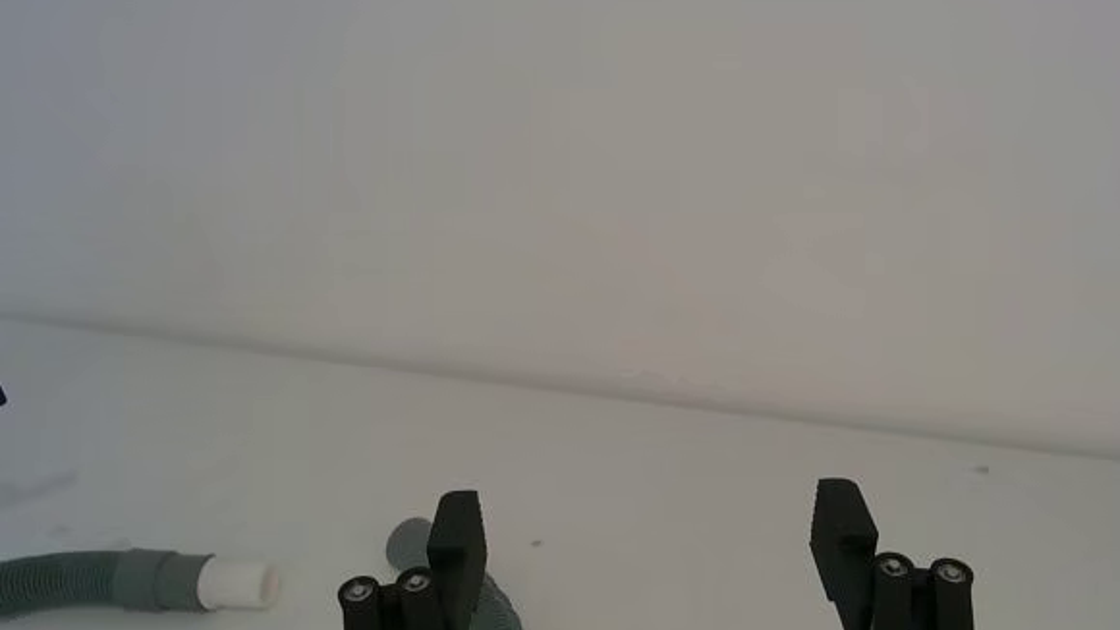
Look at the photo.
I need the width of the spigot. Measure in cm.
2 centimeters.

